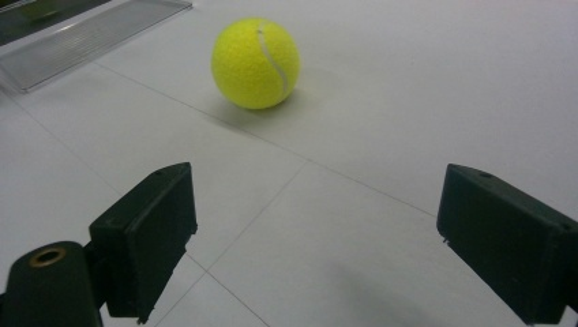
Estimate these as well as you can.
How much farther than the spot at <276, 311> is the spot at <75, 40> from the camera? Round it.
11 inches
If you measured from the camera, would the spot at <300, 213> or the spot at <162, 271> be closer?
the spot at <162, 271>
Let me check the distance from the spot at <75, 40> to the spot at <333, 162>. Round it.
17 inches
